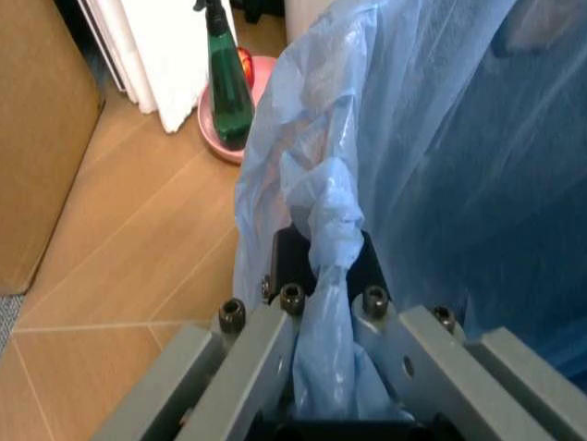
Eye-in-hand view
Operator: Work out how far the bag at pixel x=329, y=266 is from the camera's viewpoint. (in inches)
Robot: Approx. 3.8 inches.
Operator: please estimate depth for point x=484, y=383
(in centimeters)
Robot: Approx. 6.3 centimeters.
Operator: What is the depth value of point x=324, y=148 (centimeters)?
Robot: Approx. 11.1 centimeters.
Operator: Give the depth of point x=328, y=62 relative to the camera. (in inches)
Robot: Approx. 4.7 inches.
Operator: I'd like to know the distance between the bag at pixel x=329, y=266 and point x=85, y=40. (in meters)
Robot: Approx. 0.721 meters.
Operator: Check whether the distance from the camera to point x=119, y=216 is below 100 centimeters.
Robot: Yes.
